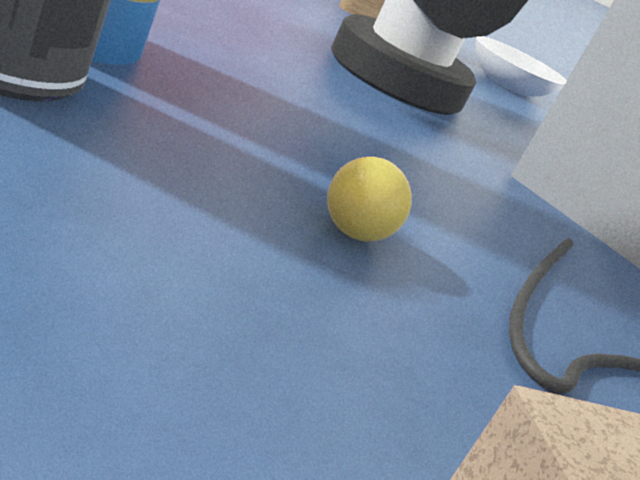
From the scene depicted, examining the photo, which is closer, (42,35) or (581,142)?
(42,35)

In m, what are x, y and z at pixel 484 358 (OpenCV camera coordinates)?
(0.074, 0.054, 0.368)

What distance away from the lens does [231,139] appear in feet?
1.52

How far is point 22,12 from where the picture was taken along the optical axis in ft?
1.20

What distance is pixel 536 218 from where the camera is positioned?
0.57 m

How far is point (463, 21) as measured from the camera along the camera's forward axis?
67.3cm

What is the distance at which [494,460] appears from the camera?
0.815ft

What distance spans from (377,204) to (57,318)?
0.17 metres

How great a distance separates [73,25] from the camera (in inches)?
15.01

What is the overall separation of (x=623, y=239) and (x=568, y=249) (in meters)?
0.08

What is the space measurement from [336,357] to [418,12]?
0.44m

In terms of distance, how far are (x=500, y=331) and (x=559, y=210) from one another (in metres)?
0.24

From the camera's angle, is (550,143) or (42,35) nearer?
(42,35)

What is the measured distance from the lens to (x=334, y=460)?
266 mm

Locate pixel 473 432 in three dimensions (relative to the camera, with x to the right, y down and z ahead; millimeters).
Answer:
(59, 74, 314)

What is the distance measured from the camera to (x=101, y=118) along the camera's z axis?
0.41m

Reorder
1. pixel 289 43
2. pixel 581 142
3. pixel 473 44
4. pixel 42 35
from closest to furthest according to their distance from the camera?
pixel 42 35, pixel 581 142, pixel 289 43, pixel 473 44
